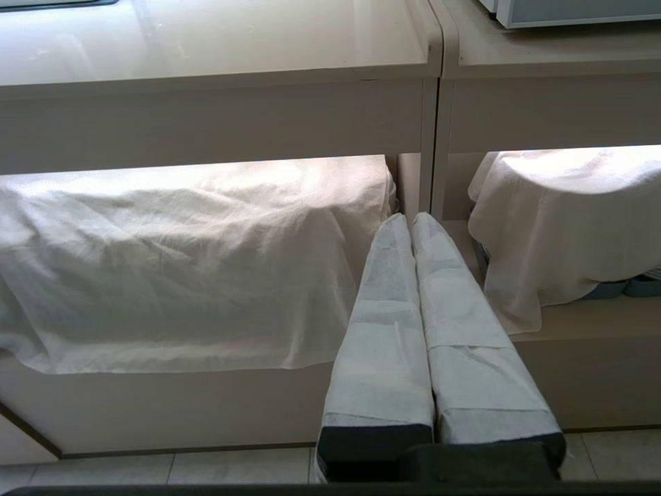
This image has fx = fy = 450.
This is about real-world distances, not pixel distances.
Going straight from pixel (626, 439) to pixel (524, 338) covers 50.9 centimeters.
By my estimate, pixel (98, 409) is 94.1 centimeters from the camera.
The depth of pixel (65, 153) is 52.7 centimeters.
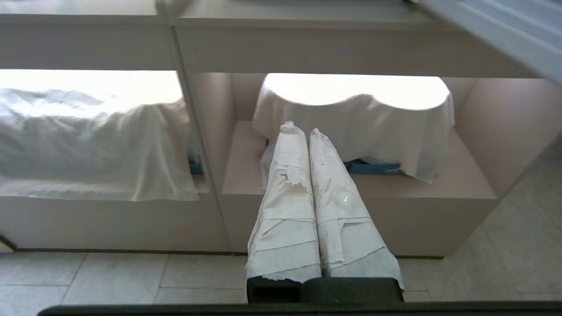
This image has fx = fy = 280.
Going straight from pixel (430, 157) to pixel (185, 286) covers 92.8 centimeters.
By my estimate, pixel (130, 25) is 48.4 centimeters from the camera.
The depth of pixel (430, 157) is 79.7 centimeters.
